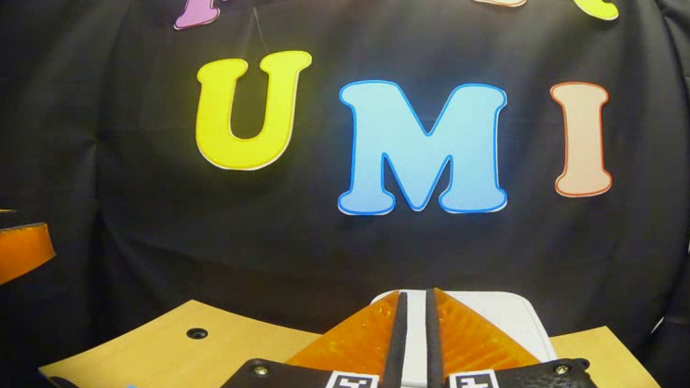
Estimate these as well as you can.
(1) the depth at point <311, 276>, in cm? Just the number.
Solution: 61.6
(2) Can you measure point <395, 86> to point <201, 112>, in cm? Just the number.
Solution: 42.9
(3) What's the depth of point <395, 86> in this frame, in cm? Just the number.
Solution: 53.0
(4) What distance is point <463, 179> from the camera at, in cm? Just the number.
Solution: 52.5
